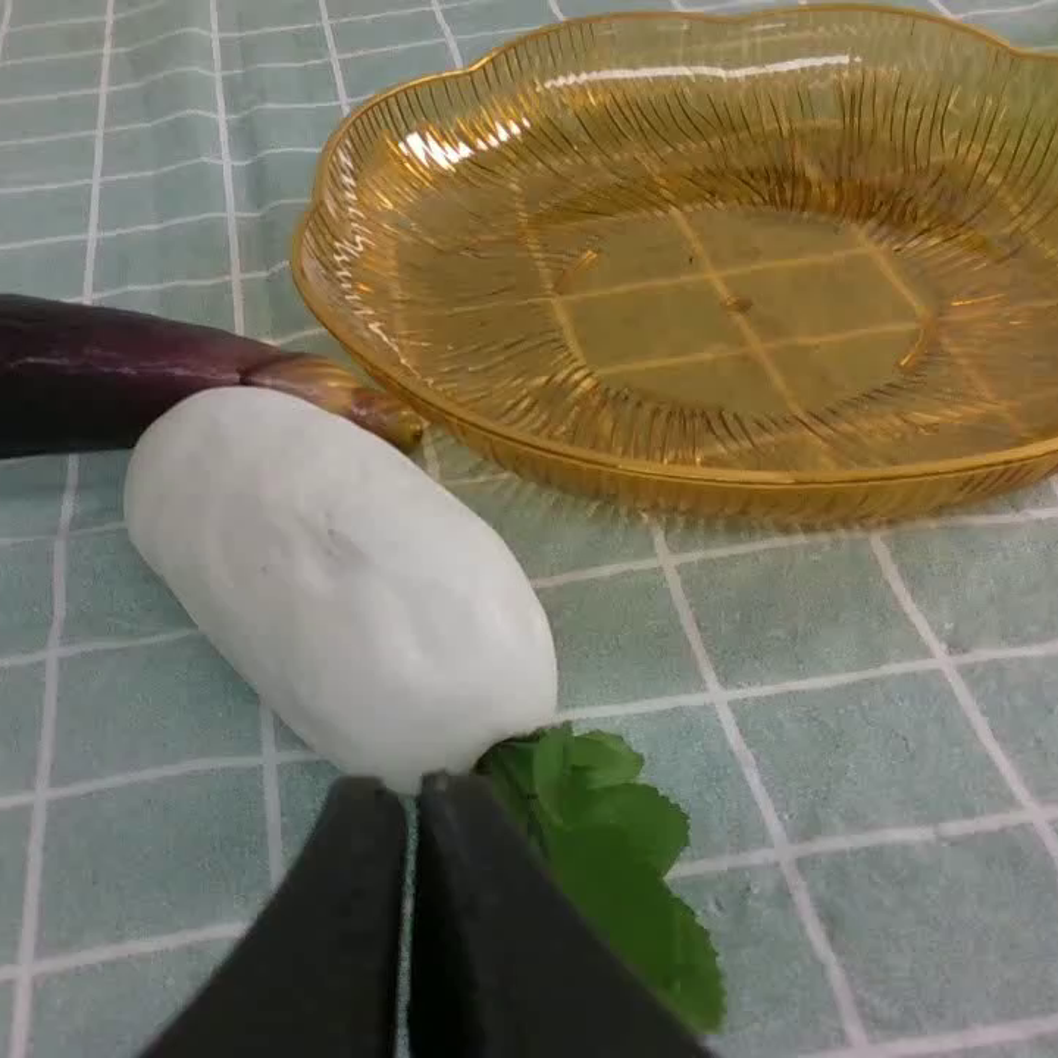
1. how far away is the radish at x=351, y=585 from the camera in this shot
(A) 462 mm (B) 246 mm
B
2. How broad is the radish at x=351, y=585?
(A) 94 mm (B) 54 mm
B
